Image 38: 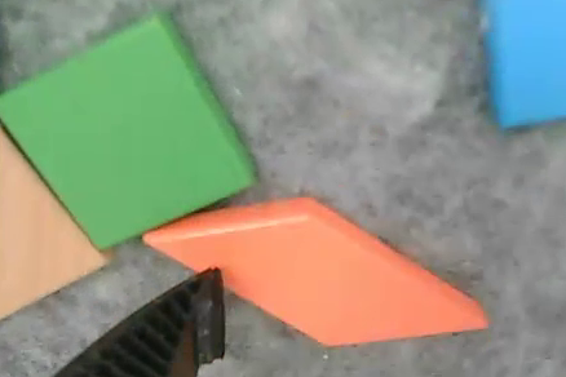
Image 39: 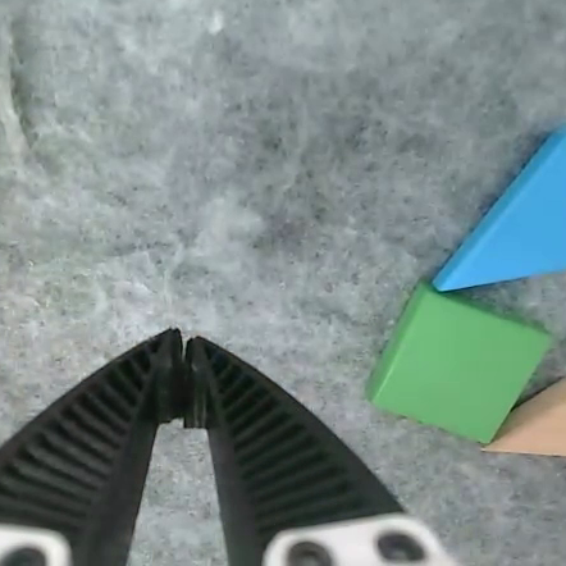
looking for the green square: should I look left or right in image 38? left
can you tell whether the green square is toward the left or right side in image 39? right
